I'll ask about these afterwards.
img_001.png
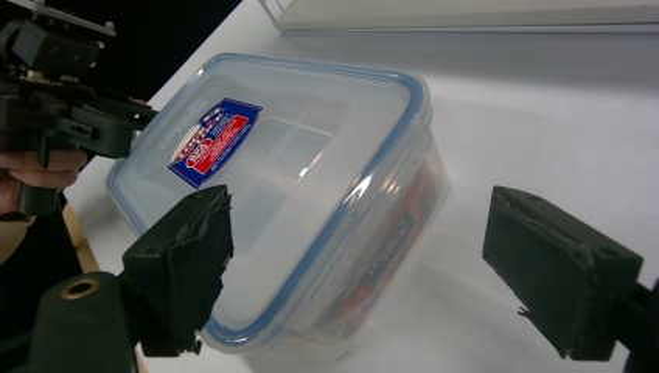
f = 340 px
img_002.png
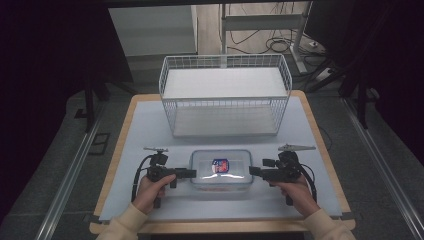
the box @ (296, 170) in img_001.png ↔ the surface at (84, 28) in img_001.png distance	9.7in.
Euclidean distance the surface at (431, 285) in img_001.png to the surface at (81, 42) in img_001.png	11.9in.
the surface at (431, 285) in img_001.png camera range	6.2in.
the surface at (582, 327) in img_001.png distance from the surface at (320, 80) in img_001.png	5.2in.
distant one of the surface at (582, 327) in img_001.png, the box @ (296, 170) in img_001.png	The box @ (296, 170) in img_001.png.
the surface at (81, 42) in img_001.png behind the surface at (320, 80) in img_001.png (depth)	3.9in.
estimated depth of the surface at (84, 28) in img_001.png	10.3in.
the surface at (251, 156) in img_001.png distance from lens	6.0in.
